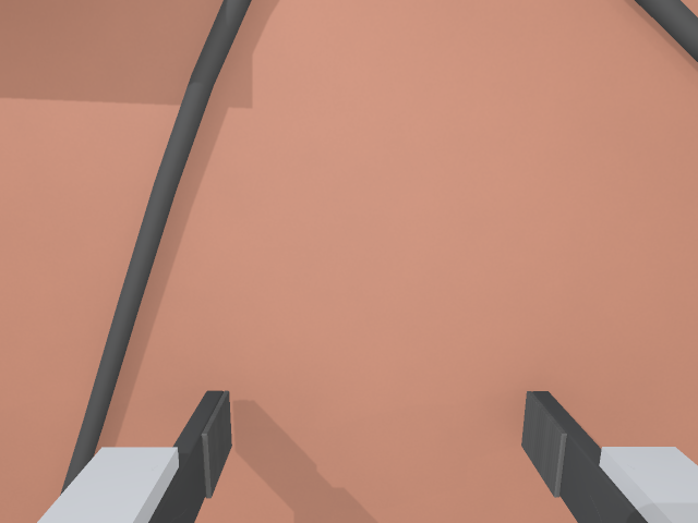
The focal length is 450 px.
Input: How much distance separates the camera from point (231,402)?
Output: Approximately 5.1 in.
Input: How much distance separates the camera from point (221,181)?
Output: Approximately 4.5 in.
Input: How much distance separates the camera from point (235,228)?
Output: Approximately 4.6 in.
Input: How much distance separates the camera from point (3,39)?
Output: Approximately 4.3 in.
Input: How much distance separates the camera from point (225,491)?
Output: Approximately 5.3 in.
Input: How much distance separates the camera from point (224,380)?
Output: Approximately 5.0 in.
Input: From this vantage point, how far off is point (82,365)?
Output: Approximately 5.0 in.
